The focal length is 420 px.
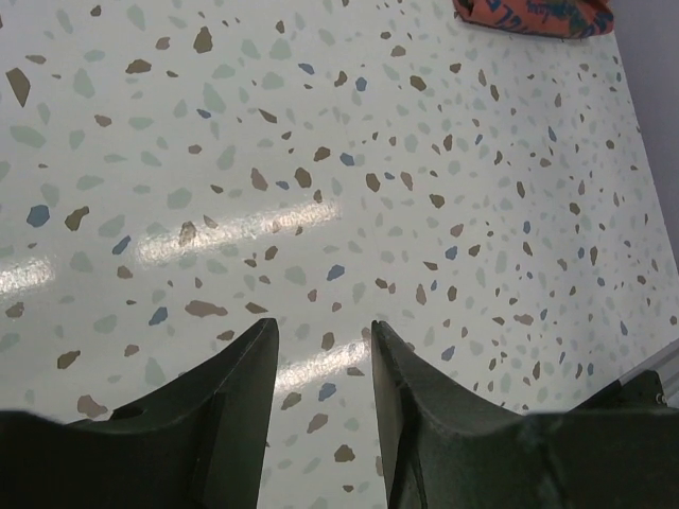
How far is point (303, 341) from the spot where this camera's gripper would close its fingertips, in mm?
208

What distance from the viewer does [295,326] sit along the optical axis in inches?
13.68

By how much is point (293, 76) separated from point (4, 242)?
0.26 meters

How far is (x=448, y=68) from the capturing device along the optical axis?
0.46m

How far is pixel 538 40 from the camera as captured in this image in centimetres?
53.6

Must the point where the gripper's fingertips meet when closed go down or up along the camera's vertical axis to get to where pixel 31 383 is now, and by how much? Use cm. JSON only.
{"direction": "down", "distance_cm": 5.7}

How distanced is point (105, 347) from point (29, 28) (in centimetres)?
22.9

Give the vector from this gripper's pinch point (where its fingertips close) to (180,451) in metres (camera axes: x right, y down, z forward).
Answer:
(-0.015, 0.003, -0.091)

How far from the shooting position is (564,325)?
49.6cm

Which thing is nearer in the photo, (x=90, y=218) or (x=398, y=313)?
(x=90, y=218)

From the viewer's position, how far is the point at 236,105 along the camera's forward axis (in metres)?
0.35

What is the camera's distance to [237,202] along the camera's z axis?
1.108ft

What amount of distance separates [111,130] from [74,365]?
0.17 metres

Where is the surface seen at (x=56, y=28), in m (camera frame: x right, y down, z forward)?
(-0.208, -0.165, 0.294)

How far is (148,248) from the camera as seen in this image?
0.30 meters

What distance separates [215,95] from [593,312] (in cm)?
50.3

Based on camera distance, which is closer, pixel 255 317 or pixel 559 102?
pixel 255 317

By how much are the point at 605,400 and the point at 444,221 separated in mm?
318

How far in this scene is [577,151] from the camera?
21.49 inches

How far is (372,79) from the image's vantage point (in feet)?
1.35

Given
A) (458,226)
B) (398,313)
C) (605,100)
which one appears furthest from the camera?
(605,100)

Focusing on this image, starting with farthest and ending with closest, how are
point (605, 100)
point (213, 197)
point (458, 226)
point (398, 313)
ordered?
point (605, 100) → point (458, 226) → point (398, 313) → point (213, 197)

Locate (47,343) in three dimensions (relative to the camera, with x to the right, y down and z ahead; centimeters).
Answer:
(-19.8, 5.6, 27.1)

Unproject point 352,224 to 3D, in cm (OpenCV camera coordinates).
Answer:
(0.6, -3.1, 38.3)

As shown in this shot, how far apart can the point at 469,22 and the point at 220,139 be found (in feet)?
1.11

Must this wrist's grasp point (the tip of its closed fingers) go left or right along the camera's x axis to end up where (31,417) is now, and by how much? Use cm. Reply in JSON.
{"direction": "left", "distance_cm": 1.9}

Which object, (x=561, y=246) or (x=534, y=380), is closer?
(x=534, y=380)
